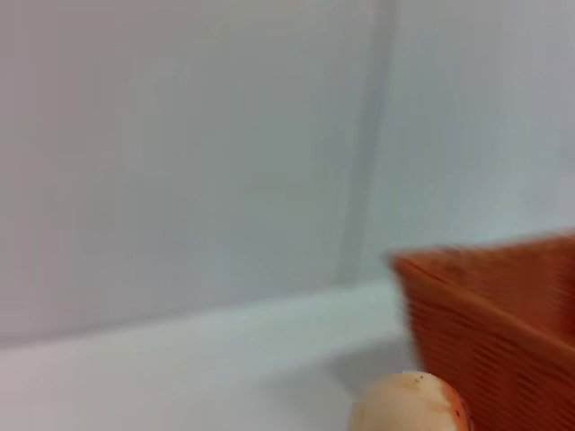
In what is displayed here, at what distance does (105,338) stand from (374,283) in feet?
0.877

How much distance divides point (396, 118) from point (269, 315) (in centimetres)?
20.5

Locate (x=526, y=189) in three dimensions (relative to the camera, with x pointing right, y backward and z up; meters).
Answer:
(0.289, -0.652, 0.034)

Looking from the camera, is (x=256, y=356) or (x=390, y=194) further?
(x=390, y=194)

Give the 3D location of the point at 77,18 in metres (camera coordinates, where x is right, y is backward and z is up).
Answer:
(-0.116, -0.316, 0.114)

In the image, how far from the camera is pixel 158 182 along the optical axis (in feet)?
1.235

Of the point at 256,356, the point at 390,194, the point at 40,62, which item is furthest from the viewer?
the point at 390,194

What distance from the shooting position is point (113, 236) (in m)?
0.372

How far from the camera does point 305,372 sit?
391 mm

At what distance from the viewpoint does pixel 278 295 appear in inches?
18.94

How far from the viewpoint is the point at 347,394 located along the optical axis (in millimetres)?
374

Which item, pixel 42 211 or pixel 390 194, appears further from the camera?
pixel 390 194

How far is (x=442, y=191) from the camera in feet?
1.836

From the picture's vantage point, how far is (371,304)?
1.665 ft

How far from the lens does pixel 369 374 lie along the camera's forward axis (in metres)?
0.399

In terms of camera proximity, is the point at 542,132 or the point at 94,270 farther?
the point at 542,132

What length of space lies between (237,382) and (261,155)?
0.166 meters

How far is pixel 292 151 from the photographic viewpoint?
1.417ft

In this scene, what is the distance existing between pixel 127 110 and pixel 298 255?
198mm

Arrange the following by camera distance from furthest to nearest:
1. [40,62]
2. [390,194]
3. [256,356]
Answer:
[390,194], [256,356], [40,62]

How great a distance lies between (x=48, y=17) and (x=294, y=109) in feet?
0.593

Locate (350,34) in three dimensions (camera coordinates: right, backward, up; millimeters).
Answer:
(54, -426, 142)

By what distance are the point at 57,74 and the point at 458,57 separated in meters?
0.349
